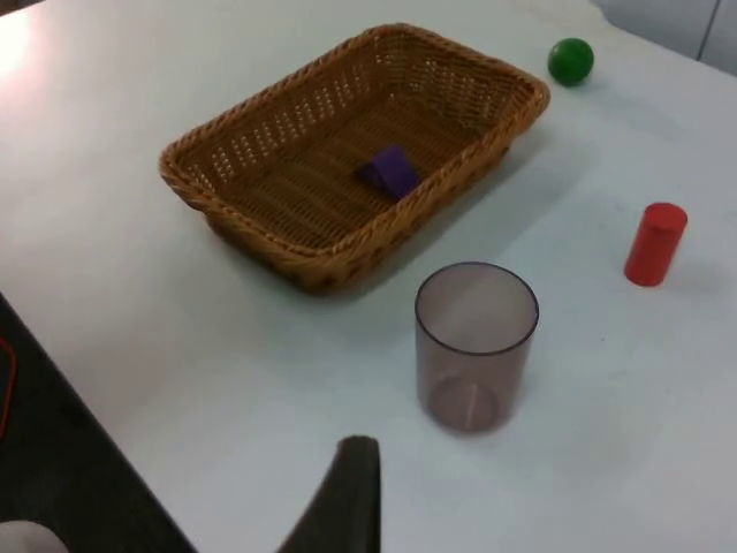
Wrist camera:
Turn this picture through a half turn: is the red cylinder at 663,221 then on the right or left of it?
Left.
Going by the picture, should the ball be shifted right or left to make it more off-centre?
Right.
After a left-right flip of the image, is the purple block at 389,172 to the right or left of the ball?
Right.
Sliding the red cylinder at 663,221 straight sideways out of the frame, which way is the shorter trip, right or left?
Right.
